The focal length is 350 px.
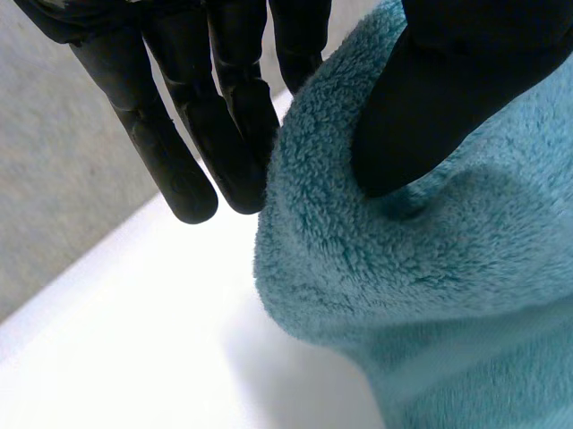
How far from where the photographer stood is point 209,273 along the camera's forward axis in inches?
14.89

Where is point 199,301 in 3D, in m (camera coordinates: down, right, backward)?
(0.085, -0.089, -0.353)

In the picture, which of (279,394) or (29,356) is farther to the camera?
(29,356)

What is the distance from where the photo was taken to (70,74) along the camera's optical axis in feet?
1.819

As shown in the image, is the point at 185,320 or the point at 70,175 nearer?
the point at 185,320

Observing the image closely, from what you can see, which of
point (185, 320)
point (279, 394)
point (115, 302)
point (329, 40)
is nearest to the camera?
point (279, 394)

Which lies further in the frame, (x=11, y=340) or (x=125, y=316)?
(x=11, y=340)

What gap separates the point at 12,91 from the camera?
52.1cm

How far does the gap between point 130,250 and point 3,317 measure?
271mm

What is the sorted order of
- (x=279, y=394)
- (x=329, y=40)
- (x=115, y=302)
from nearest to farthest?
(x=279, y=394), (x=115, y=302), (x=329, y=40)

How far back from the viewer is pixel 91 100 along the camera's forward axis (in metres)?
0.578

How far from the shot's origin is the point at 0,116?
1.707 ft

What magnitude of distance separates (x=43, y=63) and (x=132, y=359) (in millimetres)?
480

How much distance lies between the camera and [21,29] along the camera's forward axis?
1.678ft

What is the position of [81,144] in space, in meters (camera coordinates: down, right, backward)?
(-0.123, -0.344, -0.584)

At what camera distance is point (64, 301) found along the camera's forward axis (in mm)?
508

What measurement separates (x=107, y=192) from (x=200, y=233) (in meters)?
0.276

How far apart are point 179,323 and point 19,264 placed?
0.412 meters

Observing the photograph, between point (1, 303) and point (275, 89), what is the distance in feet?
2.087

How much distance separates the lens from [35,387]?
1.232 feet

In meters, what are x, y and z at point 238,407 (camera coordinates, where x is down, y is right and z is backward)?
(0.145, -0.037, -0.266)

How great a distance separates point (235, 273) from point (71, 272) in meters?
0.389

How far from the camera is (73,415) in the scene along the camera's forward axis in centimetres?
31.3
